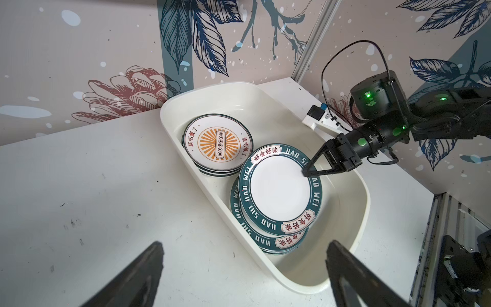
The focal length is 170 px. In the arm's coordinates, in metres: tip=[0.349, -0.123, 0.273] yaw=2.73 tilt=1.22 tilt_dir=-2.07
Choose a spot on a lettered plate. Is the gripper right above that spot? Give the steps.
Lettered plate: pixel (279, 191)
Spot straight below the gripper: (206, 296)
Gap right in the image ≈ 0.126 m
Gap up in the image ≈ 0.161 m
Image right, in the arm's axes = (cos(yaw), sin(yaw)) = (cos(2.73), sin(2.73)) = (-0.916, 0.400)
Image up, in the arm's axes = (-sin(yaw), cos(yaw)) = (-0.400, -0.916)
Move = gap right * image right + gap up * image up = 0.126 * (-0.916, 0.400) + 0.161 * (-0.400, -0.916) = (-0.180, -0.097) m
New position = tip + move = (0.349, -0.123) + (-0.180, -0.097) = (0.169, -0.220) m
Length of the move = sqrt((-0.180)^2 + (-0.097)^2) = 0.204 m
Lined up (within 0.02 m)? 0.204 >= 0.02, so no
